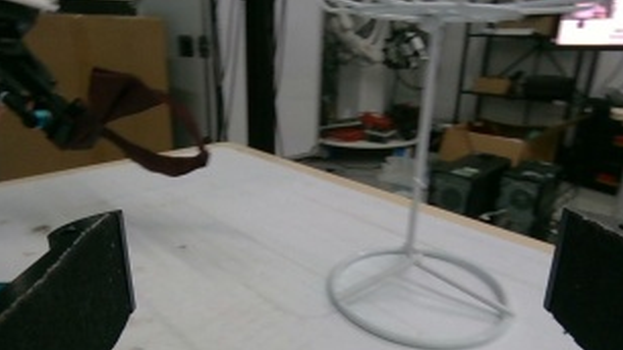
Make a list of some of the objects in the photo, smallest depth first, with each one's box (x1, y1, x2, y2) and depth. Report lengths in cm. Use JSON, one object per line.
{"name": "black speaker box", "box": [430, 155, 511, 218], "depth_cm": 164.4}
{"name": "black speaker box", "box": [497, 161, 560, 238], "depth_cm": 165.8}
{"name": "cardboard box", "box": [438, 120, 576, 167], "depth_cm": 246.6}
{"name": "metal shelving unit", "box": [454, 24, 599, 122], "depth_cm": 275.6}
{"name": "cardboard box", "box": [472, 77, 511, 96], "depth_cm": 305.1}
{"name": "red object", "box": [360, 112, 393, 130], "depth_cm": 325.1}
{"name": "red object", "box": [324, 126, 364, 142], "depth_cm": 330.6}

